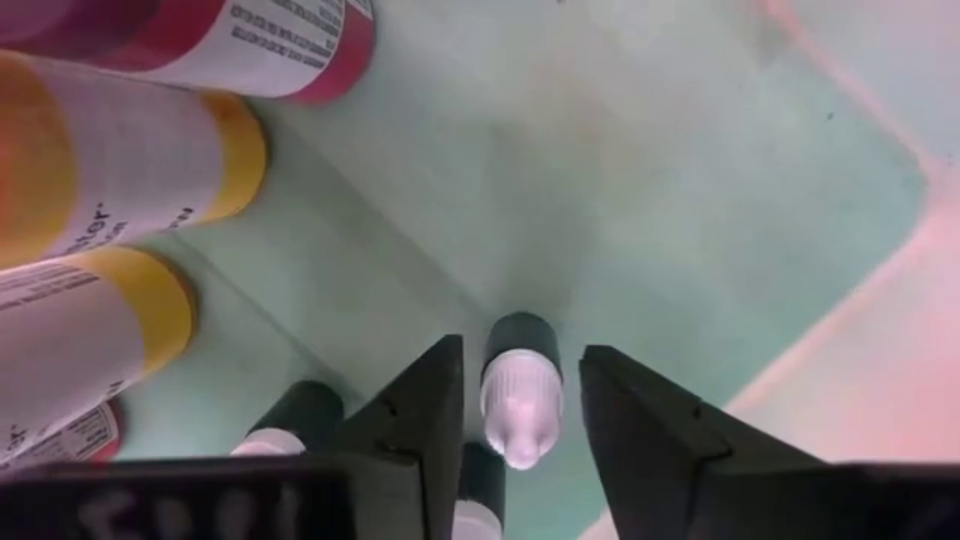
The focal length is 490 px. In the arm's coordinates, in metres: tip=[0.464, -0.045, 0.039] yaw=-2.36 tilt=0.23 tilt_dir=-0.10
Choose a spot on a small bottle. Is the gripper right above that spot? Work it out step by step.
Small bottle: pixel (521, 389)
Where the gripper would land: (529, 358)
Error right in the image ≈ -0.001 m
Error up in the image ≈ -0.002 m
Image right, in the arm's axes = (cos(yaw), sin(yaw)) = (cos(-2.36), sin(-2.36)) = (-0.710, -0.704)
Image up, in the arm's axes = (-sin(yaw), cos(yaw)) = (0.704, -0.710)
Move = error right × image right + error up × image up = -0.001 × (-0.710, -0.704) + (-0.002) × (0.704, -0.710) = (-0.001, 0.002) m
Goal = tip + move = (0.464, -0.045) + (-0.001, 0.002) = (0.463, -0.043) m
Distance to move = √((-0.001)² + 0.002²) = 0.002 m
Lined up (within 0.02 m)? 0.002 < 0.02, so yes
